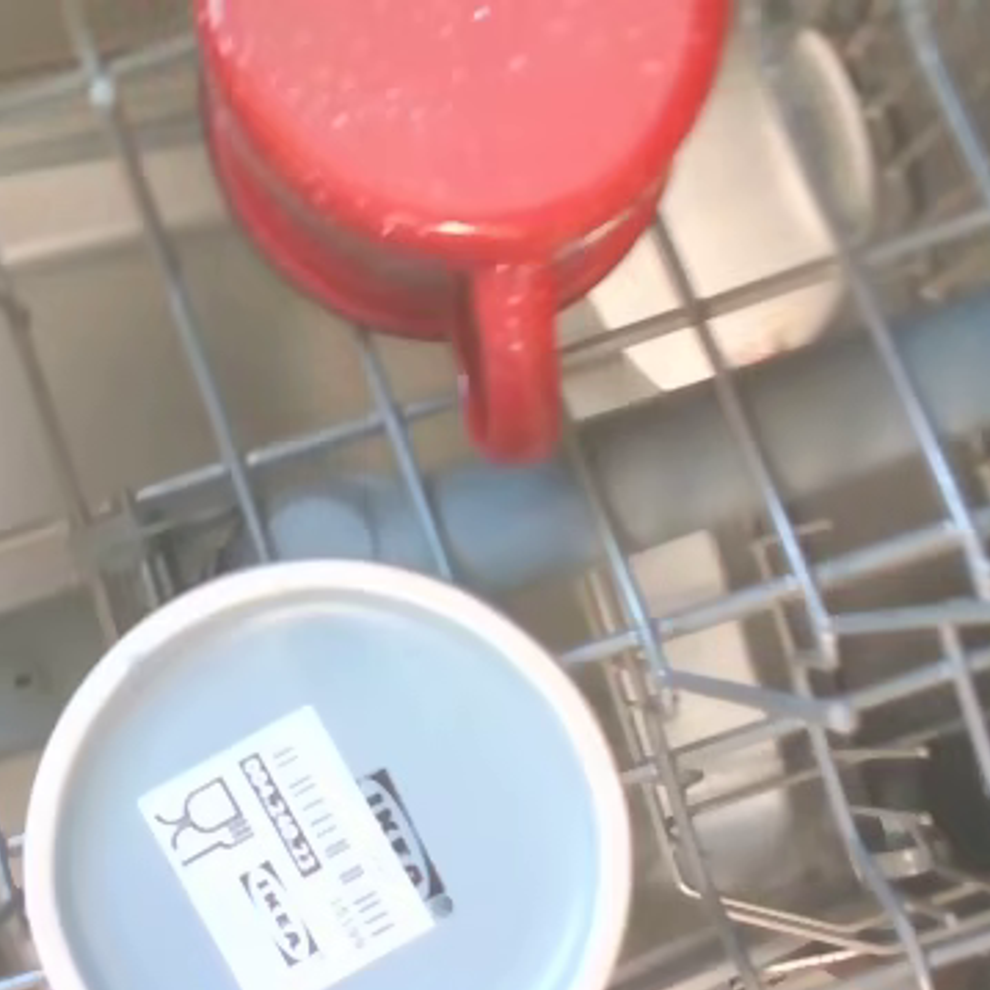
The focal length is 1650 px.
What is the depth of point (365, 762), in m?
0.207
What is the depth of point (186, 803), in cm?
20.6
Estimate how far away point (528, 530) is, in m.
0.322
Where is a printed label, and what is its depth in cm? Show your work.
Position in the image: (307, 894)
Opposite edges: (237, 746), (360, 967)
Apparent size = sqrt((360 - 237)**2 + (967 - 746)**2) = 253 px
True size ~ 3.2 cm
Distance = focal length * true size / apparent size = 1650 * 3.2 / 253 = 20.9 cm
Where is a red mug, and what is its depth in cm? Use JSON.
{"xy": [442, 164], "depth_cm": 24.3}
